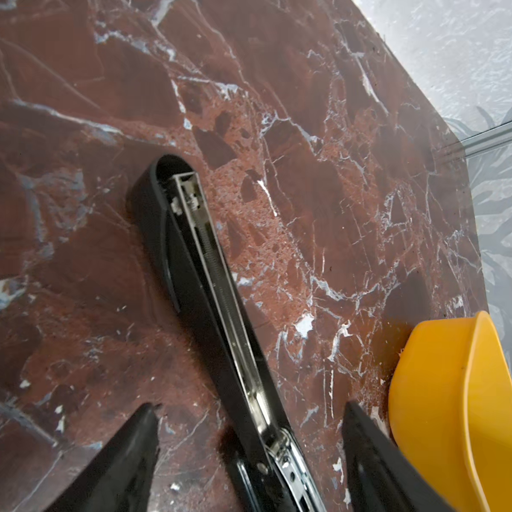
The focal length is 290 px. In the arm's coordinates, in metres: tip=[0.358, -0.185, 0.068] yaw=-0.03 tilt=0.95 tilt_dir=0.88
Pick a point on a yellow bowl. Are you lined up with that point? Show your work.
Yellow bowl: pixel (456, 418)
Where the gripper would land, going straight down: (164, 391)
Offset right in the picture: about 0.202 m
Offset up in the picture: about -0.035 m
Picture right, in the arm's axes = (cos(yaw), sin(yaw)) = (cos(-0.03), sin(-0.03)) = (1.000, -0.030)
Picture up, in the arm's axes = (-sin(yaw), cos(yaw)) = (0.030, 1.000)
Move = offset right * picture right + offset up * picture up = 0.202 * (1.000, -0.030) + (-0.035) * (0.030, 1.000) = (0.201, -0.041) m
Target = tip + move = (0.358, -0.185) + (0.201, -0.041) = (0.559, -0.226) m
Length of the move = sqrt(0.201^2 + (-0.041)^2) = 0.205 m
Lined up (within 0.02 m)? 0.205 >= 0.02, so no
